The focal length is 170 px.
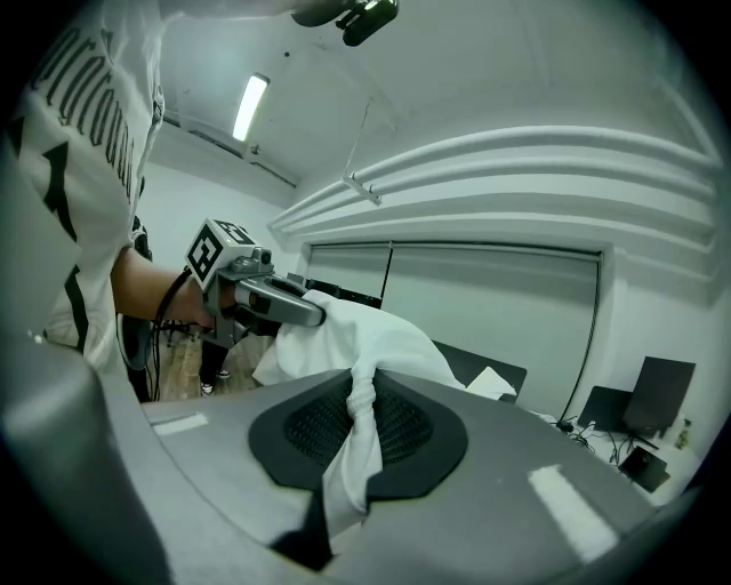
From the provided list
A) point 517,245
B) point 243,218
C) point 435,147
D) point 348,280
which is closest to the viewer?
point 435,147

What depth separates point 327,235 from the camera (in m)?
2.235

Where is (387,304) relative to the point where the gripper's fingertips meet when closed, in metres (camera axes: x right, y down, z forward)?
(0.218, 0.092, 1.576)

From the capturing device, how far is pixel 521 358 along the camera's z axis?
86.9 centimetres

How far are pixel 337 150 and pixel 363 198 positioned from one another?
156.3cm

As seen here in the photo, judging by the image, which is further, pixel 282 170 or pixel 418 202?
pixel 282 170

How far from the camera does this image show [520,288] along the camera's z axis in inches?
36.96

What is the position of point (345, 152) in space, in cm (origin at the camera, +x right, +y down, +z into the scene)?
(-29.7, -196.5, 208.5)

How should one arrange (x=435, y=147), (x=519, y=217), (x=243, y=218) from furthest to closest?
(x=243, y=218) > (x=519, y=217) > (x=435, y=147)

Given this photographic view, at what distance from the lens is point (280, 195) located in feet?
9.881

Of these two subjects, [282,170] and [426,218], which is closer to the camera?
[426,218]

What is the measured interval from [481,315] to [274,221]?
294.9 cm

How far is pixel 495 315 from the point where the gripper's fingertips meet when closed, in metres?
1.307

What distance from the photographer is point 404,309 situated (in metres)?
1.549

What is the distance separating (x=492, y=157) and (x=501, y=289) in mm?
1013

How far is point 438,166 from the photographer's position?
1.214 metres

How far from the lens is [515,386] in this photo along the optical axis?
686 mm

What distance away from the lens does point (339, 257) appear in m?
2.277

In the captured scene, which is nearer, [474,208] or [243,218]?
[474,208]

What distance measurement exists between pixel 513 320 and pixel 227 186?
166.61 inches

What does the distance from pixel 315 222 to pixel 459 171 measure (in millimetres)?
1918

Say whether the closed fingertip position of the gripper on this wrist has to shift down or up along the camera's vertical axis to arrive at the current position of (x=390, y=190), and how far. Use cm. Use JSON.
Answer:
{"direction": "up", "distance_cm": 77.4}

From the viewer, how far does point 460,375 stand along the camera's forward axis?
0.885 meters

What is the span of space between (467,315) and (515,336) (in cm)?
36.8

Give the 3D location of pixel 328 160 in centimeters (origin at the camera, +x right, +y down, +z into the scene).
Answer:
(-61.6, -210.2, 239.5)

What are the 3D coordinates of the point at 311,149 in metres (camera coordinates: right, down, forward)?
(-0.848, -2.170, 2.166)

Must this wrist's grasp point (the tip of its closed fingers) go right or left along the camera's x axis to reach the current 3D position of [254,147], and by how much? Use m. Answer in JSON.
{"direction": "left", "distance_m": 1.570}
